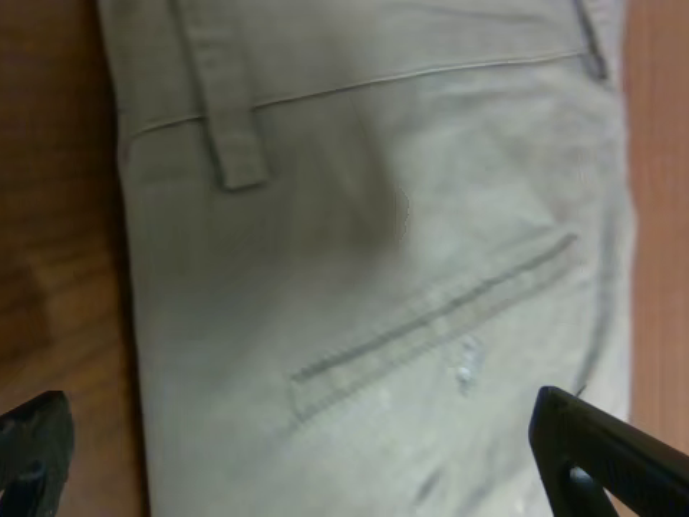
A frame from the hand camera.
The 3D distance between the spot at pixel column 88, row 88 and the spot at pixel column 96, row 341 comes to 0.065 metres.
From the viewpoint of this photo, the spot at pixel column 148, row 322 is 0.116 metres away.
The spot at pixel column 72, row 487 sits 0.112 metres from the camera.
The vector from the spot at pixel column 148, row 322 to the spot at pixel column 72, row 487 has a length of 0.047 metres.
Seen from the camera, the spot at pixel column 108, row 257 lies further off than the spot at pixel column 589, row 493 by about 0.030 metres.
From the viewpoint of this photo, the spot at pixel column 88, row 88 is 0.112 metres away.
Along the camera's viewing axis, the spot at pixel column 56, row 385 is 0.109 metres out.
